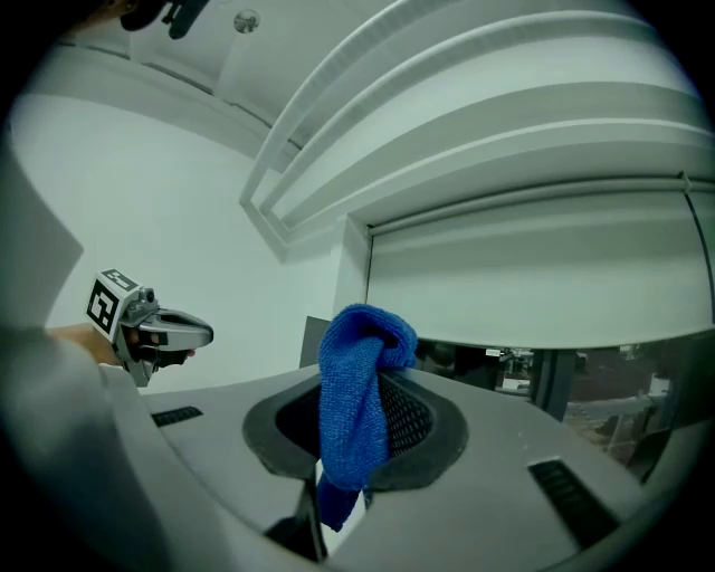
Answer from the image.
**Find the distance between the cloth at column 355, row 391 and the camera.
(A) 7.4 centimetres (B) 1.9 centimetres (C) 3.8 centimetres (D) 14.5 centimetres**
A

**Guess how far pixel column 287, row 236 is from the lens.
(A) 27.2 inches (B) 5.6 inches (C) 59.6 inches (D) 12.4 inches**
C

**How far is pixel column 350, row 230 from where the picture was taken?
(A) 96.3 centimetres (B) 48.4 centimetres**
A

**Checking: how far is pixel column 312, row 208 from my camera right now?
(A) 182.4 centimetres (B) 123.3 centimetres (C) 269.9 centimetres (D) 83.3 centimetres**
B

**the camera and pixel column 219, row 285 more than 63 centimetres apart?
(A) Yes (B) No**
A

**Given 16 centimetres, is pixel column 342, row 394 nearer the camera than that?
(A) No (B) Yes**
B

